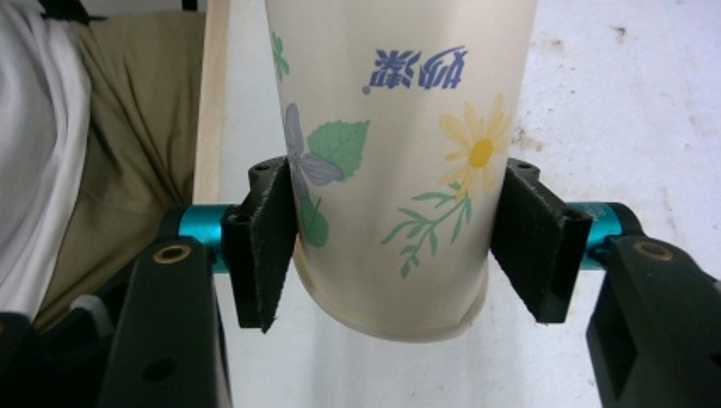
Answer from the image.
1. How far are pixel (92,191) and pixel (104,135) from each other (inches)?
2.0 in
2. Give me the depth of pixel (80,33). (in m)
0.312 m
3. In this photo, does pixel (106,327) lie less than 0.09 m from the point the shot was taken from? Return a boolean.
True
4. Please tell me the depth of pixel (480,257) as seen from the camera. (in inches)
4.0 in
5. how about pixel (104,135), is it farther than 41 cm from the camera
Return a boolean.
False
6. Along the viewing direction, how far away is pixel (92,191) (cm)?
26.1 cm
